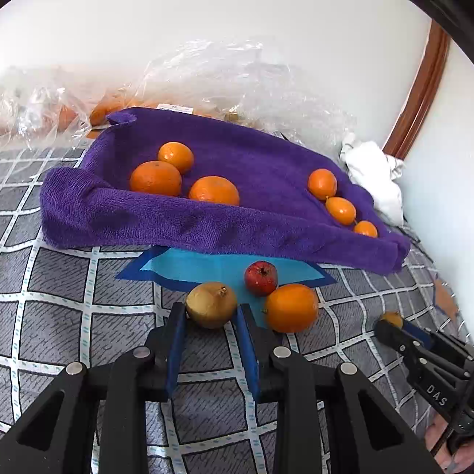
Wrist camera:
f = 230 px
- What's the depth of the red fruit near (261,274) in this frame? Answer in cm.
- 14.0 centimetres
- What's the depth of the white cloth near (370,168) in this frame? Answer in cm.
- 32.0 centimetres
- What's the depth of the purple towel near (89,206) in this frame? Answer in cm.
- 11.3 centimetres
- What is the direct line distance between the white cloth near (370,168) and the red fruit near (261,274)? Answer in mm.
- 366 millimetres
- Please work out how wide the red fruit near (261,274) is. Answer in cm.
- 2.2 centimetres
